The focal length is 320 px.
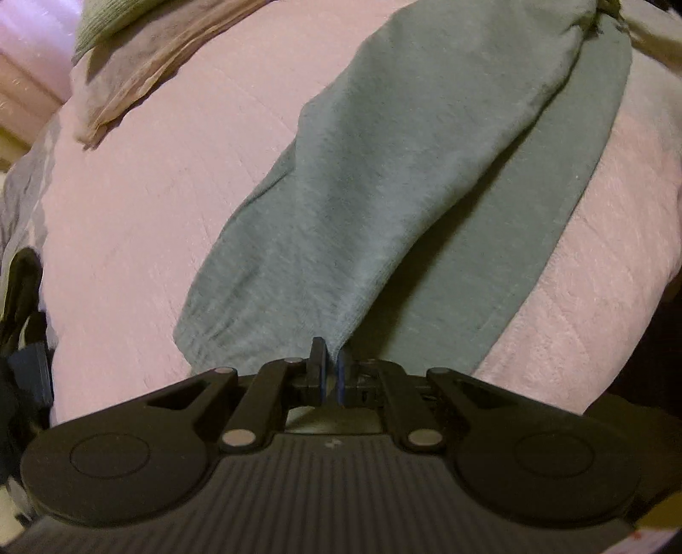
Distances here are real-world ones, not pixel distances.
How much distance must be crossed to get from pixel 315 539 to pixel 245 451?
0.028 m

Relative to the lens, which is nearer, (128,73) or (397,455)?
(397,455)

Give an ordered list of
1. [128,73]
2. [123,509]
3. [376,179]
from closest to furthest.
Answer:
[123,509]
[376,179]
[128,73]

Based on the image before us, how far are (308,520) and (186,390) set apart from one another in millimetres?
59

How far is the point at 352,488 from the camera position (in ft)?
0.162

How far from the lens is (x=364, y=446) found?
2.42 inches

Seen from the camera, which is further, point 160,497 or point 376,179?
point 376,179

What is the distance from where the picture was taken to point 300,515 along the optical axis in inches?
1.66

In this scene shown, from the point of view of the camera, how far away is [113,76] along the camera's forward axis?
315 millimetres

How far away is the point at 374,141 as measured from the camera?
17.8cm

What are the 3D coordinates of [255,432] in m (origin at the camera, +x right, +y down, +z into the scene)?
(-0.020, 0.033, 0.064)

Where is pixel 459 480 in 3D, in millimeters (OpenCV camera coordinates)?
(22, 38, 50)

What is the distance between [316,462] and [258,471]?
0.039 ft

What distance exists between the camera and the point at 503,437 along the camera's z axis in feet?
0.190

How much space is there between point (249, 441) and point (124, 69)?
0.555m

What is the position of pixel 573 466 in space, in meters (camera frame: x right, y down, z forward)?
(0.048, 0.038, 0.044)

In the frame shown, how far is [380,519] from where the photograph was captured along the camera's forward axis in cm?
4.2

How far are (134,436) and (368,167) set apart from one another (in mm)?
170

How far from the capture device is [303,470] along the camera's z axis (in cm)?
5.4

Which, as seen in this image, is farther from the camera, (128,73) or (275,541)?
(128,73)

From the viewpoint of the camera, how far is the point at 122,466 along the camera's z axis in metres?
0.045

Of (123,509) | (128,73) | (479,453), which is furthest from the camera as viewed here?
(128,73)
